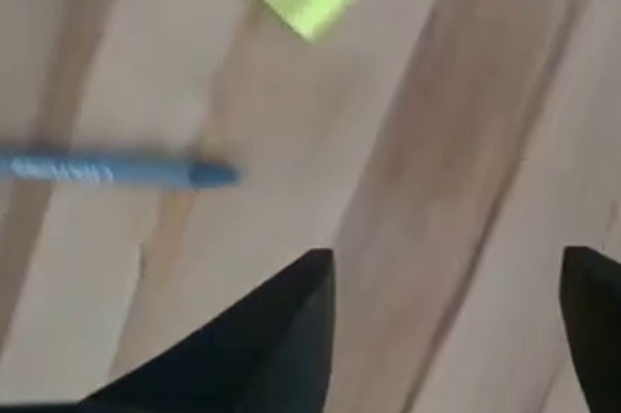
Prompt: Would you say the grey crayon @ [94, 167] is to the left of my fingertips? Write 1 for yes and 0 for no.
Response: 1

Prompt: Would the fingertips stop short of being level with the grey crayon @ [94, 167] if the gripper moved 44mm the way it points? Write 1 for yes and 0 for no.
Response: 1

